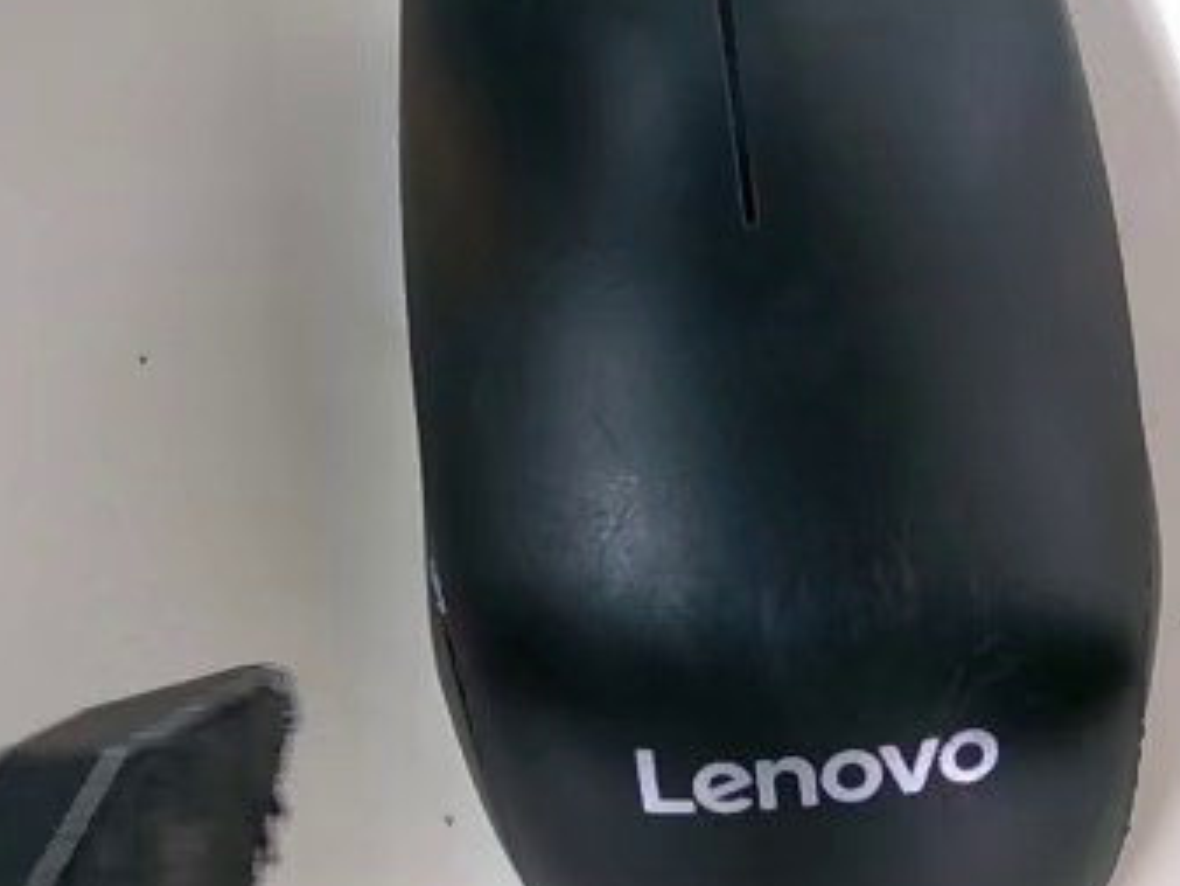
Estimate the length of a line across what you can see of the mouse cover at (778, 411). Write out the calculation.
Real size ≈ 6.2 cm
Edge pixels: (420, 438), (1136, 386)
Size in pixels = √((1136 - 420)² + (438 - 386)²) = 718 px
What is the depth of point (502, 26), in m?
0.12
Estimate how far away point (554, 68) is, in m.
0.12
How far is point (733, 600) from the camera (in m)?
0.10
